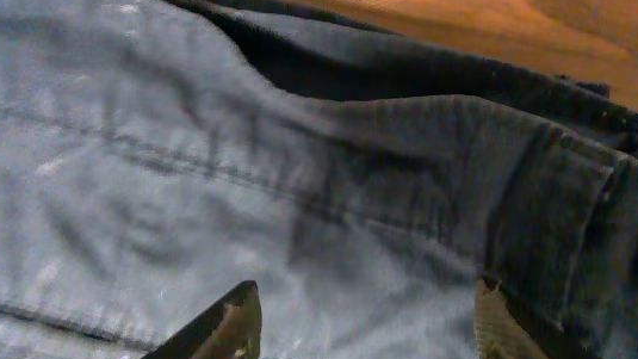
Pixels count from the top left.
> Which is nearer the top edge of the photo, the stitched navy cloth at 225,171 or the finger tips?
the stitched navy cloth at 225,171
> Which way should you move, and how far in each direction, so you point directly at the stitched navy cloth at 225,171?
left 4.0 cm, up 2.4 cm
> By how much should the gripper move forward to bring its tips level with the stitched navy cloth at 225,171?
3.0 cm
